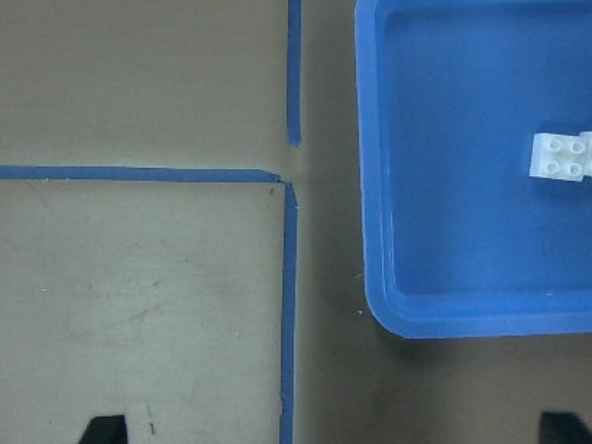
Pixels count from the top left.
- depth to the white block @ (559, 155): 48.1 cm
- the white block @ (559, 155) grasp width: 3.6 cm
